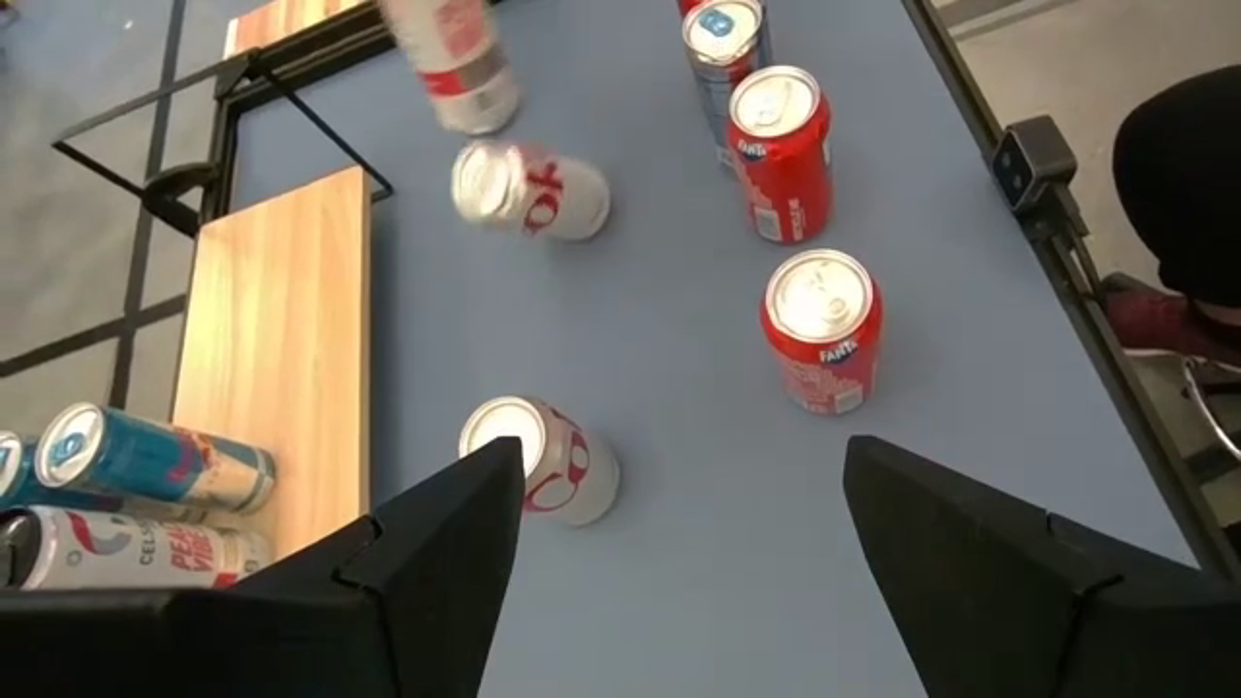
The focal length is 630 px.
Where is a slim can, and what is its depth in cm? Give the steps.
Location: (119, 454)
Edges: (151, 499), (161, 426)
Apparent size = √((161 − 151)² + (499 − 426)²) = 74 px
Actual size ≈ 4.7 cm
Depth = focal length × actual size ÷ apparent size = 630 × 4.7 ÷ 74 = 40.0 cm
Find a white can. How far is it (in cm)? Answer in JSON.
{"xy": [528, 190], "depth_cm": 45.0}
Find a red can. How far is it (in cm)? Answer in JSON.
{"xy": [778, 105], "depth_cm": 38.1}
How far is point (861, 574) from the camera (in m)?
0.372
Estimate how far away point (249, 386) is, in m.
0.526
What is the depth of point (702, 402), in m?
0.445
